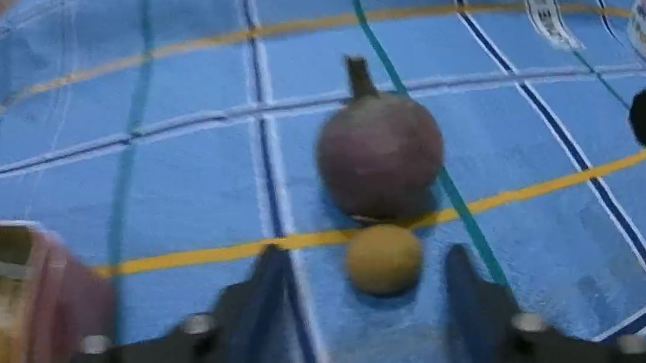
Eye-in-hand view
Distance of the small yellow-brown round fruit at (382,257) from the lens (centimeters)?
~11.8 cm
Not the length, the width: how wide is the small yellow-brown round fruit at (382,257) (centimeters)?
~2.6 cm
